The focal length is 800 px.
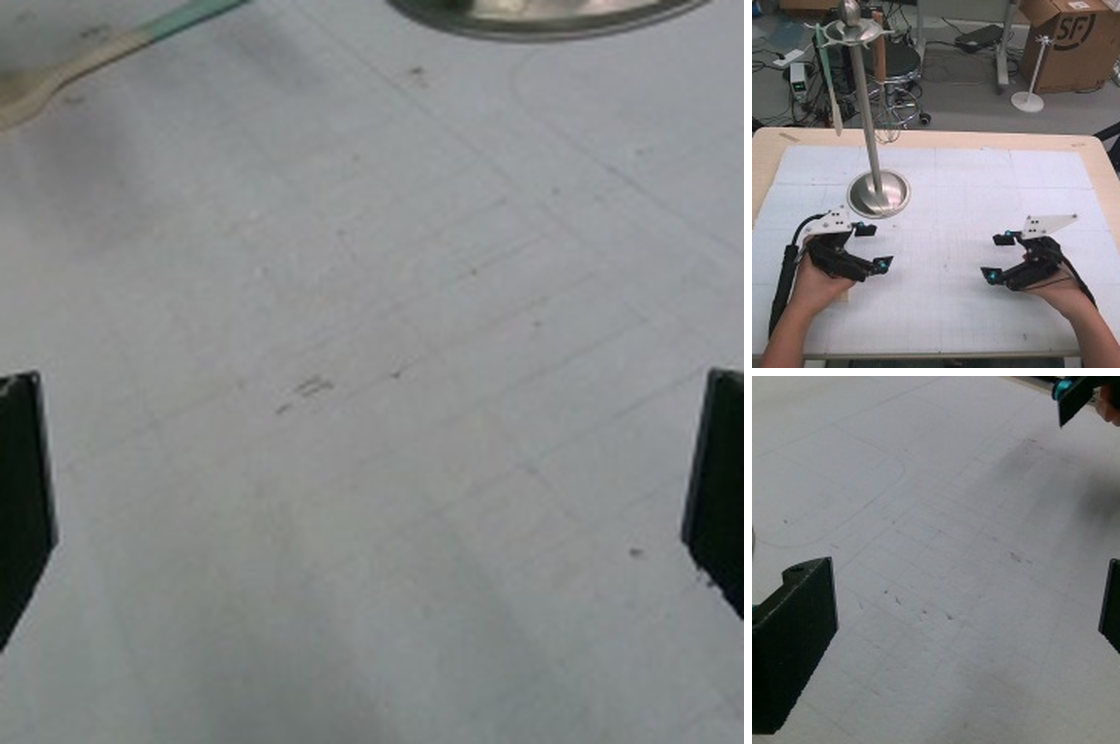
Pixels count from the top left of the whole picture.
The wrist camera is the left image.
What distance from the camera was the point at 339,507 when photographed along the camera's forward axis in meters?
0.179

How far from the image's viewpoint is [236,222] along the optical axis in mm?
249

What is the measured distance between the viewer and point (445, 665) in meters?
0.154

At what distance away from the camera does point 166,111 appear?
29.7cm

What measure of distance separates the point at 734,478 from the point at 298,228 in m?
0.170

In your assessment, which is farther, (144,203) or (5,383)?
(144,203)

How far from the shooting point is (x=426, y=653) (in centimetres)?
15.6

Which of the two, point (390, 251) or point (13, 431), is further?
point (390, 251)

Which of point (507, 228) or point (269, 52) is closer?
point (507, 228)

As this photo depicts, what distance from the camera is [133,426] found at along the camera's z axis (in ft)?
0.657

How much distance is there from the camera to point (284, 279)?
0.751 ft

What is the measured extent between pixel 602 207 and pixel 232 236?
0.355 ft

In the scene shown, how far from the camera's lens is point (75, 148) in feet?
0.949

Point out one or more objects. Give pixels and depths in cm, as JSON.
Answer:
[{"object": "pale wooden fork", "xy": [60, 85], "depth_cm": 32.0}]

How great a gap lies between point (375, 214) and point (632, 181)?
0.242 ft

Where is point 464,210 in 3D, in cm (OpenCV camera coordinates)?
(2.6, -4.7, 23.9)

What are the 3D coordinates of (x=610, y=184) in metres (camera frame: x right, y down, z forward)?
(0.068, -0.054, 0.239)

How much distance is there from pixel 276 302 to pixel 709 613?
13.0 centimetres
